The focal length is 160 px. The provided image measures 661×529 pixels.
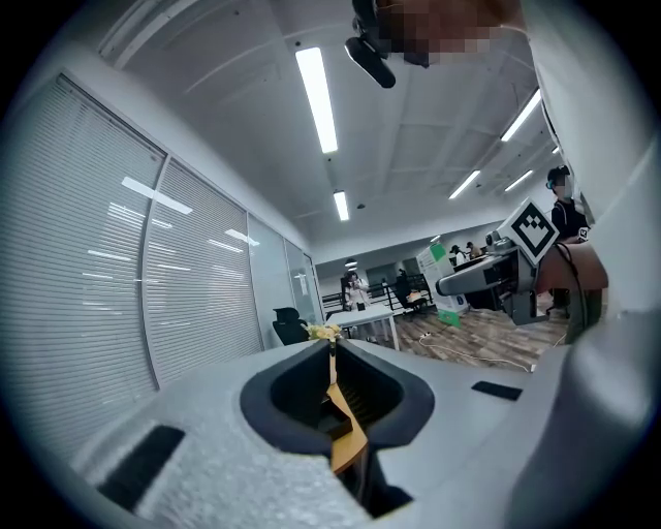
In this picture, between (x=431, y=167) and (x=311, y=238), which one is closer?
(x=431, y=167)

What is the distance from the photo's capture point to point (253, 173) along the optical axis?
205.8 centimetres

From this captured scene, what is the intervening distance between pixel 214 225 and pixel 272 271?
1.068 metres

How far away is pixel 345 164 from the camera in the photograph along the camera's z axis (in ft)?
9.689

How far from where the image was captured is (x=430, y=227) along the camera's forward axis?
14.581ft

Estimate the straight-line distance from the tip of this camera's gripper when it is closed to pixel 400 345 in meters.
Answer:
2.959

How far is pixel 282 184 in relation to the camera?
9.857 feet

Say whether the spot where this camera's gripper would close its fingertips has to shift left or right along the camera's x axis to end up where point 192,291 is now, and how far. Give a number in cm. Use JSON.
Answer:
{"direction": "left", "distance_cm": 97.4}

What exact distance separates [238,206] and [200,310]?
4.063 feet

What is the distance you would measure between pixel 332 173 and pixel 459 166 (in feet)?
12.188

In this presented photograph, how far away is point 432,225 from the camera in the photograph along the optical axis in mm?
4433

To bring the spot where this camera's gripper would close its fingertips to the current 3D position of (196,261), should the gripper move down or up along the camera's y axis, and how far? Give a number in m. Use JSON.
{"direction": "up", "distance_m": 0.072}

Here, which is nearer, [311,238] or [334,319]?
[334,319]

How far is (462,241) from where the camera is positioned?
15.020 feet

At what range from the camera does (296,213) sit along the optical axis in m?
3.885

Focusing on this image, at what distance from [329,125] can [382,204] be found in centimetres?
366.6

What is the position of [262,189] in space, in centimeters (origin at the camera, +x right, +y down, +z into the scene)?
(-111.2, -123.7, 231.8)

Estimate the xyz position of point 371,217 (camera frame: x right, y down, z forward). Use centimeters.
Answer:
(127.8, -146.2, 465.9)

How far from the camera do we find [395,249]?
522.1cm

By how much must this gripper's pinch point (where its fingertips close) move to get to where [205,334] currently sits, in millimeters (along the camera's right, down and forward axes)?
(-903, 448, 775)

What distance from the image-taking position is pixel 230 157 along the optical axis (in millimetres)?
1526

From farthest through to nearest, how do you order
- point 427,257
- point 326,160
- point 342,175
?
point 342,175 → point 326,160 → point 427,257

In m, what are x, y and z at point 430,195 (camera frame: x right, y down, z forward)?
(3.292, -2.264, 4.390)

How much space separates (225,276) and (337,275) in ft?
14.406

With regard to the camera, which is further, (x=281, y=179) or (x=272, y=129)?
(x=281, y=179)

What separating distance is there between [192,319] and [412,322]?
398.3 centimetres

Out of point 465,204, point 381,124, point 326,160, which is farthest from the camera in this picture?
point 465,204
